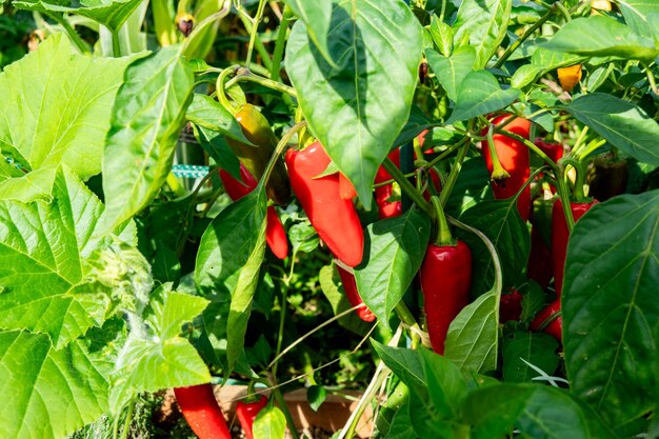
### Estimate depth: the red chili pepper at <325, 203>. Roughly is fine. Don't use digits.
Seven hundred ninety-three millimetres

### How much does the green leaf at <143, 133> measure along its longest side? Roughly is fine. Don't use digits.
One hundred three millimetres

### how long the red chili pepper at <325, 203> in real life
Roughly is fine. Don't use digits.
Eighty-nine millimetres

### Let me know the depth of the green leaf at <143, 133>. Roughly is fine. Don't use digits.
Six hundred thirty-five millimetres

